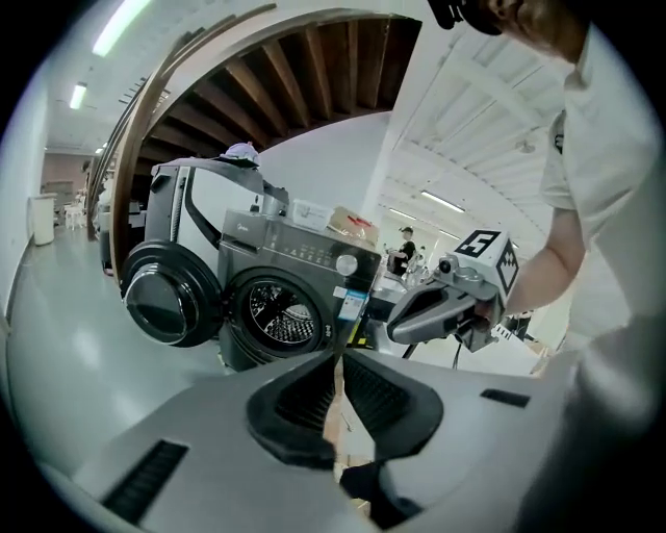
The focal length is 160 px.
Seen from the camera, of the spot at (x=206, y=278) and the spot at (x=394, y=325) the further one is the spot at (x=206, y=278).
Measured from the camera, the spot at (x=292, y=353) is 636 mm away.
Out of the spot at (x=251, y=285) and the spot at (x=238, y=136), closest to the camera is the spot at (x=251, y=285).
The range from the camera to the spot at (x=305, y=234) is 485 mm.
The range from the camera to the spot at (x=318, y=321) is 566 mm.
